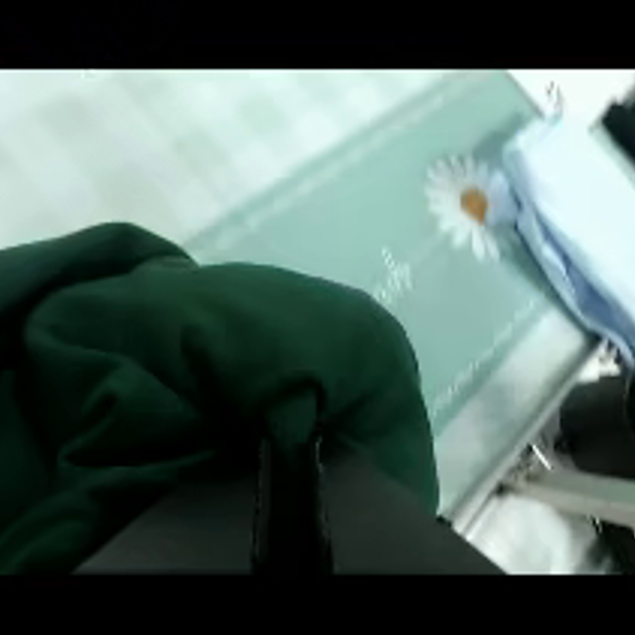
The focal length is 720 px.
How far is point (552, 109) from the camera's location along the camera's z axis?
829 millimetres

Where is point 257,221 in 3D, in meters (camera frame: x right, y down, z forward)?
(-0.050, -0.080, 0.599)

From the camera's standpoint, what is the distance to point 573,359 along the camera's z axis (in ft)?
2.345

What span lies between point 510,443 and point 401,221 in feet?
0.732

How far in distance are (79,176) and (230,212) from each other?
120mm

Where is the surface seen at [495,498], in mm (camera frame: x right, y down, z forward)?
(150, 153, 613)

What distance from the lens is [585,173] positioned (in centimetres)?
75.0

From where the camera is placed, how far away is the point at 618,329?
73.6 cm

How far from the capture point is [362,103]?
70.3cm

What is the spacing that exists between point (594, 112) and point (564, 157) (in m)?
0.164

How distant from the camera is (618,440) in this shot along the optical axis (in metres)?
0.585

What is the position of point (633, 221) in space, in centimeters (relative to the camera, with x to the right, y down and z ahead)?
(32.8, -10.0, 76.1)

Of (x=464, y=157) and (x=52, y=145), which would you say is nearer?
(x=52, y=145)

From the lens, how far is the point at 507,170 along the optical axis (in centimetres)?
73.0

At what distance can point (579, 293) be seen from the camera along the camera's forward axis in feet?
2.388

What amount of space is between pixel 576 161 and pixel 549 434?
28.7 centimetres

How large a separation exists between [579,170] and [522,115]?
0.102m

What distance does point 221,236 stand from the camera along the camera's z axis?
1.896 feet

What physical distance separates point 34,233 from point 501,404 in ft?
1.362
